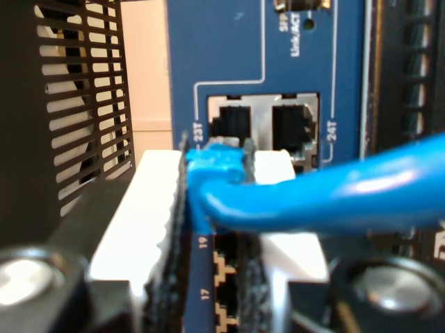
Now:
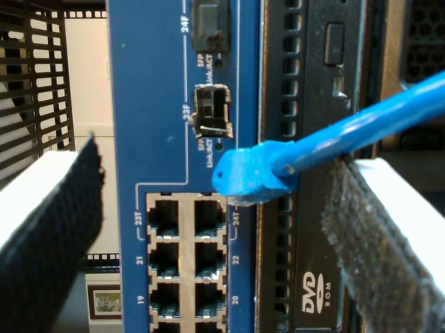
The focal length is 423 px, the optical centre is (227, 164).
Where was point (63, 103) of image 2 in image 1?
[120, 90]
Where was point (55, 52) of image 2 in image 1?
[112, 37]
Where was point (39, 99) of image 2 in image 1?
[97, 84]
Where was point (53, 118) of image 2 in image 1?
[110, 105]
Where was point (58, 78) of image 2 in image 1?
[114, 64]
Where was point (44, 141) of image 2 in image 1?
[101, 128]
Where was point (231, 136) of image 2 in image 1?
[326, 5]
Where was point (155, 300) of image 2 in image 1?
[221, 249]
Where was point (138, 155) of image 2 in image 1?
[197, 44]
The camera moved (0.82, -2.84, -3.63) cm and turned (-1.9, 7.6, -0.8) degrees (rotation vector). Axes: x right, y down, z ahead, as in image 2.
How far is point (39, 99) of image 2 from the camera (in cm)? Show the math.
Same point in image 1: (97, 84)
Lens distortion: small
Without the rotation = (97, 84) rotated by (1.9, -7.6, 0.8) degrees = (33, 62)
Shift in y = 62 − 99 = -37 px
Pixels from centre = 62 − 164 = -102 px
Depth = (focal length × move down − pixels from centre × move ahead) ÷ shift = (423 × (-2.84) − (-102) × (-3.63)) ÷ (-37) = (-1201.32 − 370.26) ÷ (-37) = -1571.58 ÷ (-37) = 42.5 cm
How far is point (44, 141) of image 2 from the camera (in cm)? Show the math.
Same point in image 1: (101, 128)
Lens distortion: small
Without the rotation = (101, 128) rotated by (1.9, -7.6, 0.8) degrees = (37, 109)
Shift in y = 109 − 141 = -32 px
Pixels from centre = 109 − 164 = -55 px
Depth = (focal length × move down − pixels from centre × move ahead) ÷ shift = (423 × (-2.84) − (-55) × (-3.63)) ÷ (-32) = (-1201.32 − 199.65) ÷ (-32) = -1400.97 ÷ (-32) = 43.8 cm
